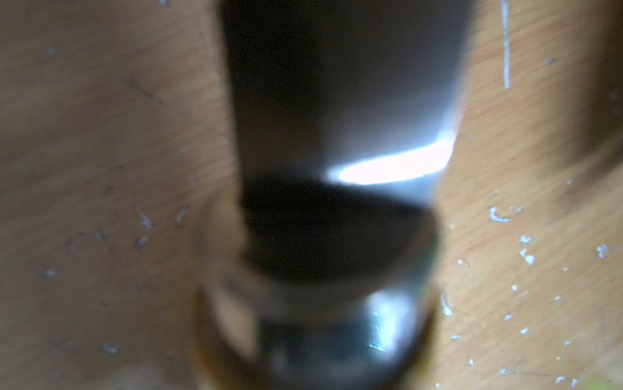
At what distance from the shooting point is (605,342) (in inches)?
6.58

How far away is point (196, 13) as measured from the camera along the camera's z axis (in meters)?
0.067

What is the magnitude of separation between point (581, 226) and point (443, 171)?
86 mm

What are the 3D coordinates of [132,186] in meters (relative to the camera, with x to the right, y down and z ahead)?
(-0.045, -0.002, 0.070)

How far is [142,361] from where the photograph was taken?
0.080m

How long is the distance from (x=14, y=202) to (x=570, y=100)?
0.574 feet

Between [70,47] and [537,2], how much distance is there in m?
0.131

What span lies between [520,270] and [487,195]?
0.044 m

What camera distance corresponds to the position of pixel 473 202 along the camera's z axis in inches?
4.26

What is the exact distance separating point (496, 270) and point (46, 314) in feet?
0.512

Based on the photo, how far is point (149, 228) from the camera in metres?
0.073

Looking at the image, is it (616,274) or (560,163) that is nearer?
(560,163)

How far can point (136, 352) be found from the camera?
7.9 centimetres

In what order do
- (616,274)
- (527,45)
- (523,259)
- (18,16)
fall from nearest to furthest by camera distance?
(18,16)
(527,45)
(523,259)
(616,274)

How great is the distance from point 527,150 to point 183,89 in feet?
0.389

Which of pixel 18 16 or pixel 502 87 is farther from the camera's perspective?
pixel 502 87

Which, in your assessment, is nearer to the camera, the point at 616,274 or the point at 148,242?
the point at 148,242

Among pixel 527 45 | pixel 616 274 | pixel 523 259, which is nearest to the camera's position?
pixel 527 45

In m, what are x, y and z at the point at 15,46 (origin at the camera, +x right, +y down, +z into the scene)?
(-0.061, -0.029, 0.058)

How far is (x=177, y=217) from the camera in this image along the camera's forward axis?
7.5cm

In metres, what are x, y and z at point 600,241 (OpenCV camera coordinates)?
(0.138, 0.021, 0.141)

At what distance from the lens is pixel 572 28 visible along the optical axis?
104mm

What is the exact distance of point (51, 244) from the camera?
0.067 meters
